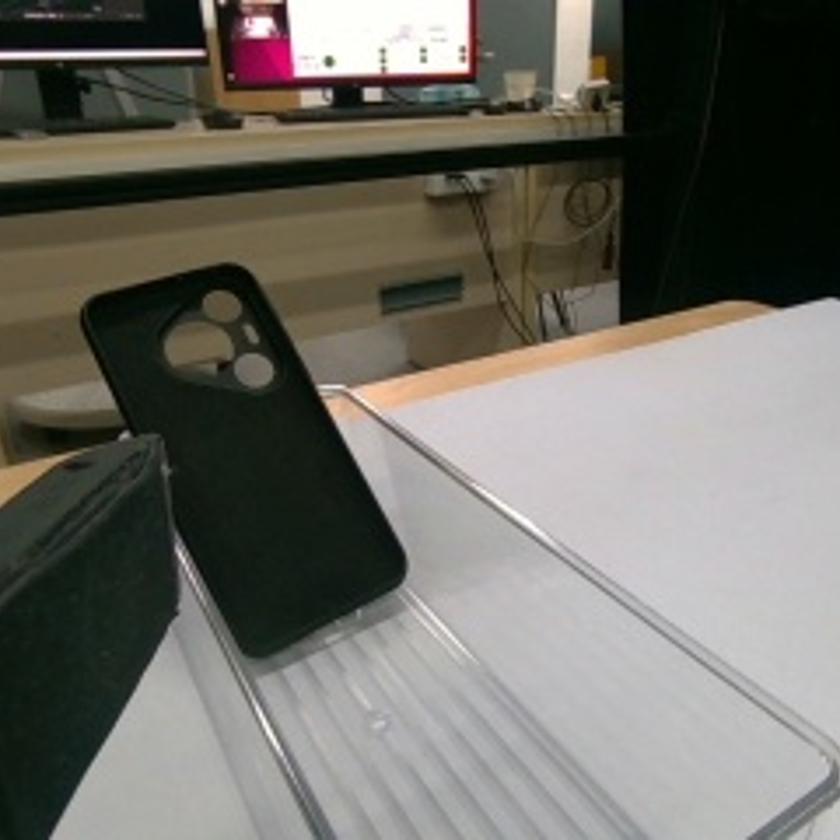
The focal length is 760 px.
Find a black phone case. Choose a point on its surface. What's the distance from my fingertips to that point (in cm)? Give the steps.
Where the fingertips would meet: pixel (504, 469), depth ≈ 11.4 cm
Black phone case: pixel (281, 516), depth ≈ 31.0 cm
Forward = object depth - fingertip depth = 31.0 - 11.4 = 19.6 cm
Right of the fingertips ≈ -7.4 cm
Down from the fingertips ≈ 3.2 cm
Total distance = √(forward² + right² + down²) = √(19.6² + (-7.4)² + 3.2²) = 21.2 cm
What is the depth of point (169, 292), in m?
0.335
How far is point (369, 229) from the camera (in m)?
1.569
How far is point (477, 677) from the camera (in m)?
0.278
